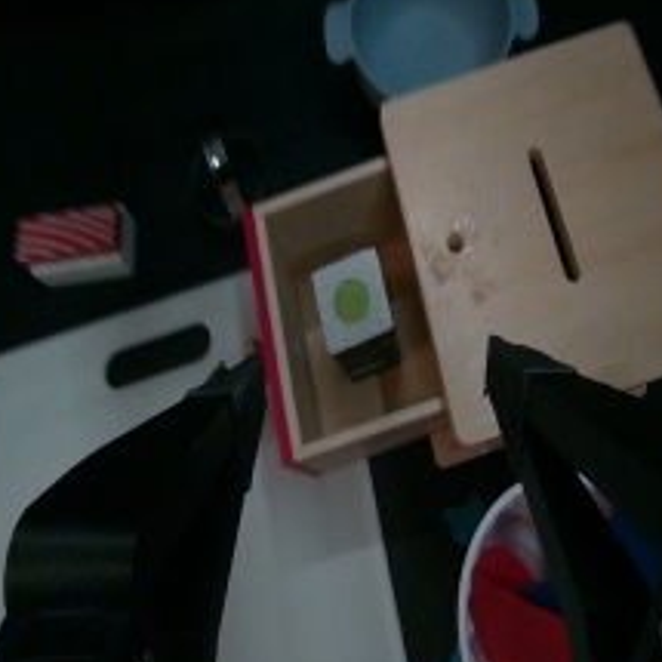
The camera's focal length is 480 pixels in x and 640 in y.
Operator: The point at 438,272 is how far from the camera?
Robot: About 9.1 in.
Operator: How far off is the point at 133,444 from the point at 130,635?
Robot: About 1.2 in.
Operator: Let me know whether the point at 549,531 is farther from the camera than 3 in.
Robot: Yep.
